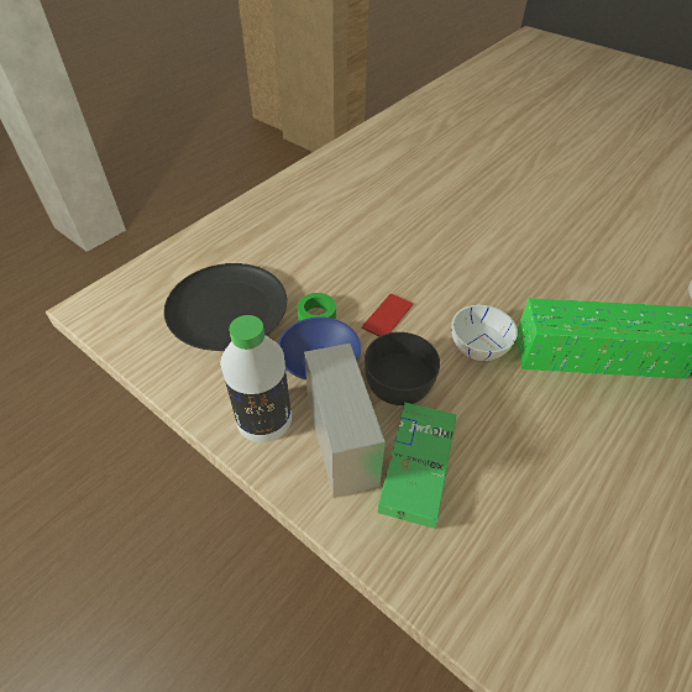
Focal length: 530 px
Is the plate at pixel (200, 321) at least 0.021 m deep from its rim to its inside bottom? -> No
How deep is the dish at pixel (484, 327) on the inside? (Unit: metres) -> 0.024 m
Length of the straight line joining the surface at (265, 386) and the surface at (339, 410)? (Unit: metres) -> 0.073 m
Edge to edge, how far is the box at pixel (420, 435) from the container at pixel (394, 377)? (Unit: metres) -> 0.005 m
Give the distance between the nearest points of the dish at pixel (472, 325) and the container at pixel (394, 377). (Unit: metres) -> 0.035 m
